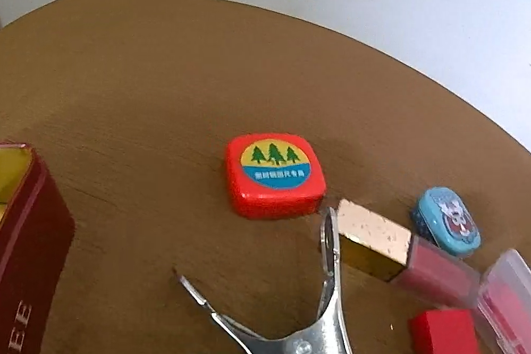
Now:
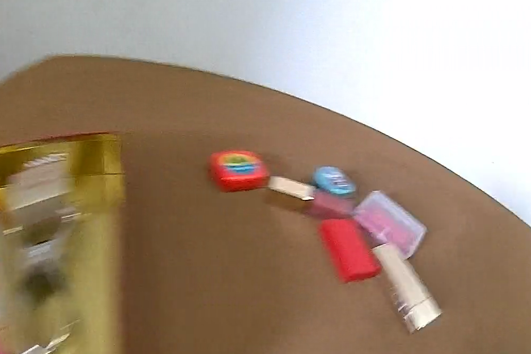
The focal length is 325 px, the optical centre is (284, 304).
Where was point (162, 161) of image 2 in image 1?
[149, 143]
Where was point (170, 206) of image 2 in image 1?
[134, 244]
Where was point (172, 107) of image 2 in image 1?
[199, 49]
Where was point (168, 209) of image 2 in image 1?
[129, 251]
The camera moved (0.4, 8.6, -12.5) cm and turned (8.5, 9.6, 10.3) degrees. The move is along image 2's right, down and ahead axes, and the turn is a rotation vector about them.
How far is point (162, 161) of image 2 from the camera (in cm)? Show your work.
Same point in image 1: (149, 143)
Lens distortion: too large to triangulate
Depth ≈ 26.9 cm
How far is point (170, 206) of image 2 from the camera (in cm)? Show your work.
Same point in image 1: (134, 244)
Lens distortion: too large to triangulate
Depth ≈ 24.4 cm
